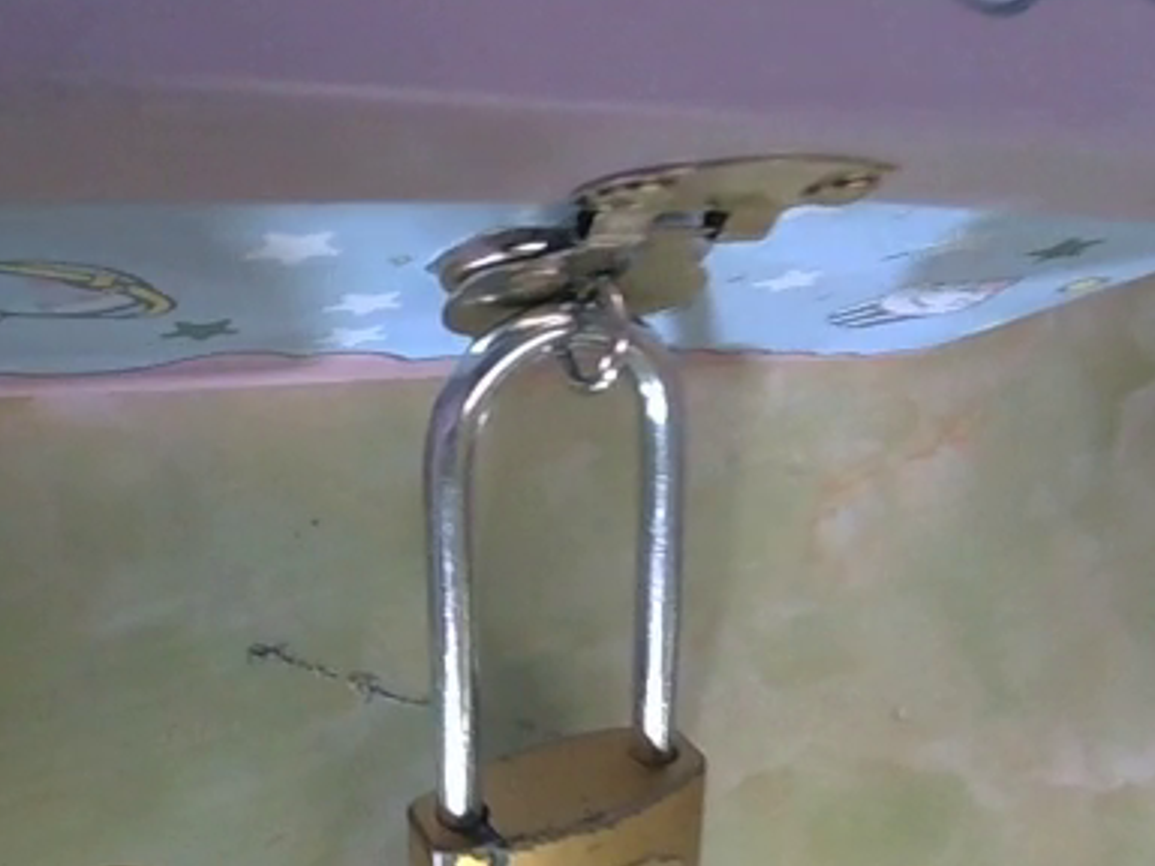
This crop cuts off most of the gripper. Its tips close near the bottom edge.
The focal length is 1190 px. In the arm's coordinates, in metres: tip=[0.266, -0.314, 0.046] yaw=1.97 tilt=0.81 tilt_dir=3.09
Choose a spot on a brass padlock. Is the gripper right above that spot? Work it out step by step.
Brass padlock: at (554, 855)
Going straight down, the gripper lands at: (448, 839)
Offset right in the picture ≈ 0.010 m
Offset up in the picture ≈ -0.002 m
Picture right, in the arm's axes = (cos(yaw), sin(yaw)) = (cos(1.97), sin(1.97)) = (-0.389, 0.921)
Picture up, in the arm's axes = (-sin(yaw), cos(yaw)) = (-0.921, -0.389)
Move = offset right * picture right + offset up * picture up = 0.010 * (-0.389, 0.921) + (-0.002) * (-0.921, -0.389) = (-0.002, 0.010) m
New position = tip + move = (0.266, -0.314) + (-0.002, 0.010) = (0.264, -0.304) m
Distance to move = sqrt((-0.002)^2 + 0.010^2) = 0.010 m
Lined up (within 0.02 m)? 0.010 < 0.02, so yes
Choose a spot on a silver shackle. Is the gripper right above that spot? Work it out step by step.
Silver shackle: at (548, 329)
Going straight down, the gripper lands at: (448, 839)
Offset right in the picture ≈ -0.001 m
Offset up in the picture ≈ 0.042 m
Picture right, in the arm's axes = (cos(yaw), sin(yaw)) = (cos(1.97), sin(1.97)) = (-0.389, 0.921)
Picture up, in the arm's axes = (-sin(yaw), cos(yaw)) = (-0.921, -0.389)
Move = offset right * picture right + offset up * picture up = -0.001 * (-0.389, 0.921) + 0.042 * (-0.921, -0.389) = (-0.038, -0.017) m
New position = tip + move = (0.266, -0.314) + (-0.038, -0.017) = (0.228, -0.331) m
Distance to move = sqrt((-0.038)^2 + (-0.017)^2) = 0.042 m
Lined up (within 0.02 m)? 0.042 >= 0.02, so no
